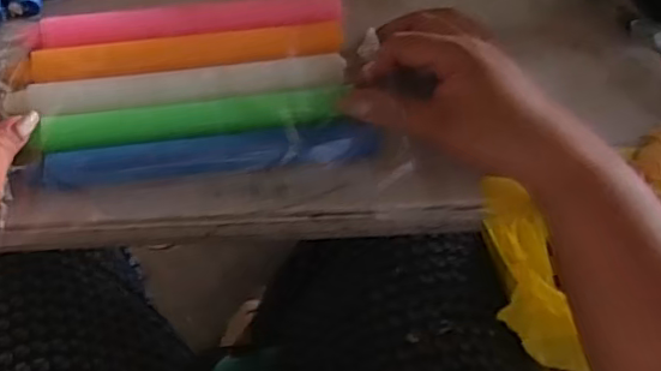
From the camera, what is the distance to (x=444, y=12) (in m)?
0.433

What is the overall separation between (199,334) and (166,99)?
89.5 centimetres

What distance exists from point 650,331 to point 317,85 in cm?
20.3

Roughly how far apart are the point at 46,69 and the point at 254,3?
14.6cm

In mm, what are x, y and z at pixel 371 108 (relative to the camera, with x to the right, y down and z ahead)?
(21, -45, 402)

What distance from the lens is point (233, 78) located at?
1.285ft

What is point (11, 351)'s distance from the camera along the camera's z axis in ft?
1.561

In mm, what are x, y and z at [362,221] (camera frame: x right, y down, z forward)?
(16, 20, 424)

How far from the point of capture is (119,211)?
0.375m

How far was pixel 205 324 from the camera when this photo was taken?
120.8 cm

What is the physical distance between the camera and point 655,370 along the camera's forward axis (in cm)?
38.7

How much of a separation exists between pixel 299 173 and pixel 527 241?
0.147m

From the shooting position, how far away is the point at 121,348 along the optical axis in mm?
510

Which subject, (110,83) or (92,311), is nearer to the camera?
(110,83)

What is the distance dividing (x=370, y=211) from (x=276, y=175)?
59 mm

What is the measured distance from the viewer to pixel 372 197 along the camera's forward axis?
0.408m

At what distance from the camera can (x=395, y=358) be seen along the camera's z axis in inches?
21.25

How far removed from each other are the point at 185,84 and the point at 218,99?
0.022 meters

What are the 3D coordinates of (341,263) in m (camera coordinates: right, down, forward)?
(0.004, 0.070, 0.652)
